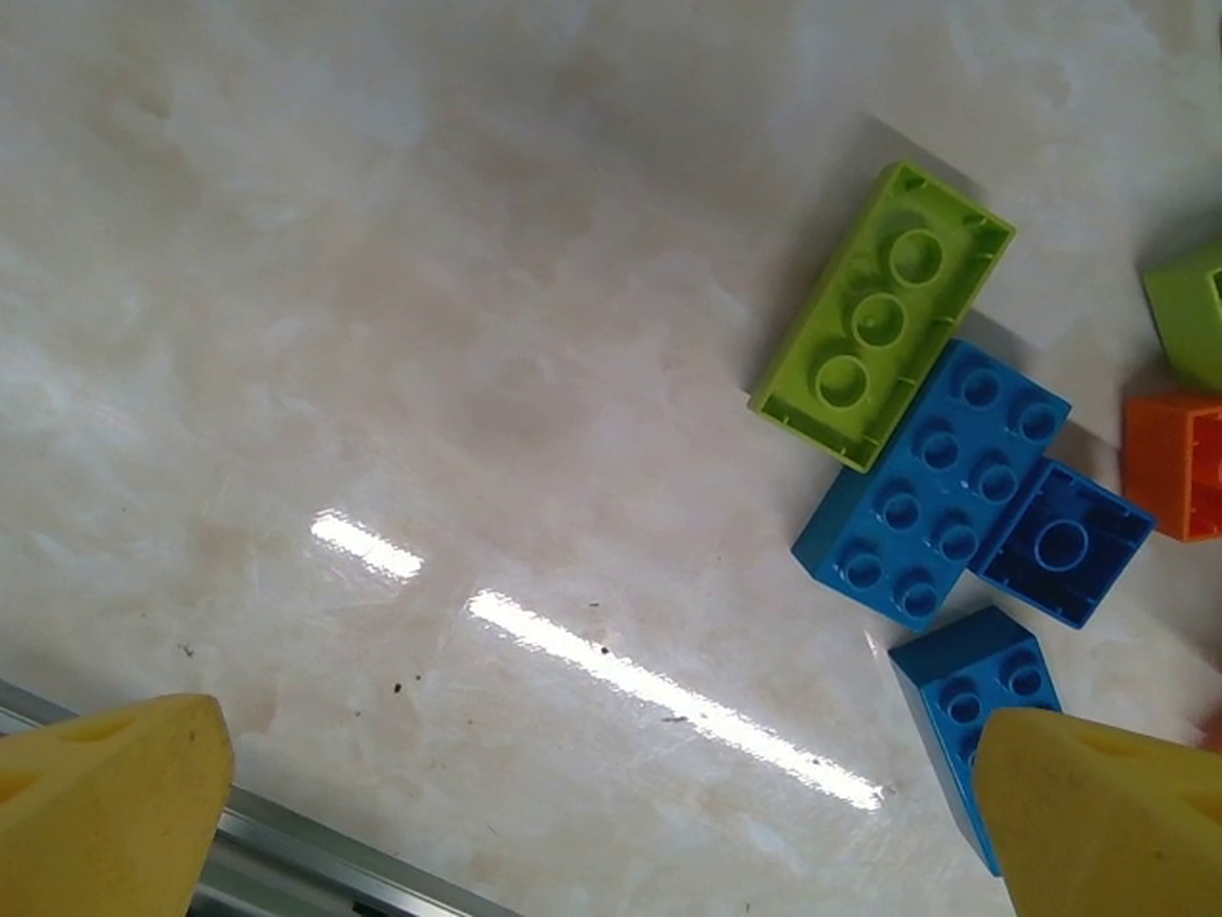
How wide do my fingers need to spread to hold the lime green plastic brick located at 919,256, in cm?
3.2

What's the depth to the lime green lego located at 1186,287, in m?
0.168

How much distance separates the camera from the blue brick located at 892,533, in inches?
6.9

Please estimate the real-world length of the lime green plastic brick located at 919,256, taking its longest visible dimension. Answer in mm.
62

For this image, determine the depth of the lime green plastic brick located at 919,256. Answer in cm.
16.9

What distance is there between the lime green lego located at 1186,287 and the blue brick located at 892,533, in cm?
8.6

